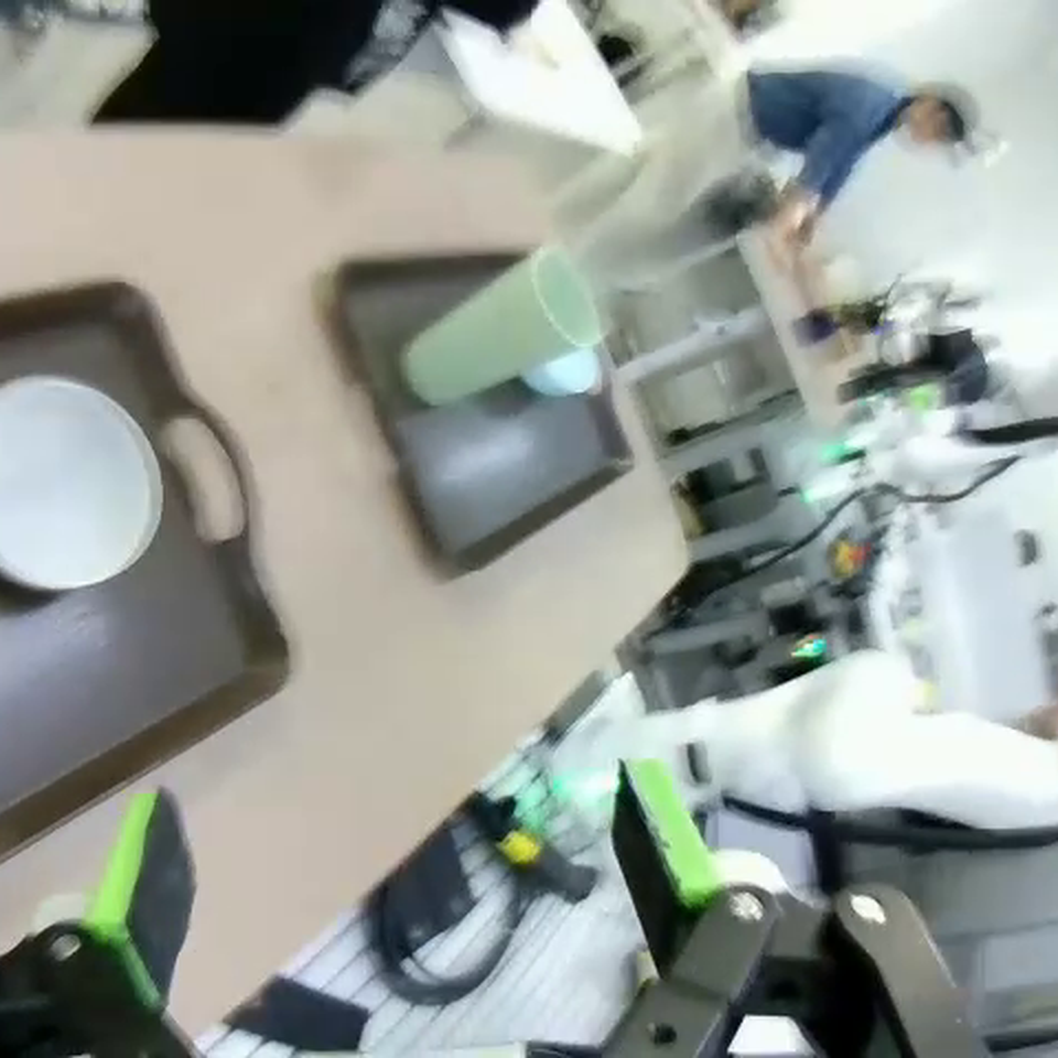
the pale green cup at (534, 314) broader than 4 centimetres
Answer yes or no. yes
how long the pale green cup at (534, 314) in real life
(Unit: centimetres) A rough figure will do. The estimated length of the pale green cup at (534, 314) is 18 centimetres.
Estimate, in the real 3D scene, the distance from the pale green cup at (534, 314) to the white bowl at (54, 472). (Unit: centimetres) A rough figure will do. Going straight from the pale green cup at (534, 314) to the white bowl at (54, 472) covers 37 centimetres.
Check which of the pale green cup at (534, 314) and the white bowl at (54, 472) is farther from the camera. Given the pale green cup at (534, 314) and the white bowl at (54, 472), the farther one from the lens is the pale green cup.
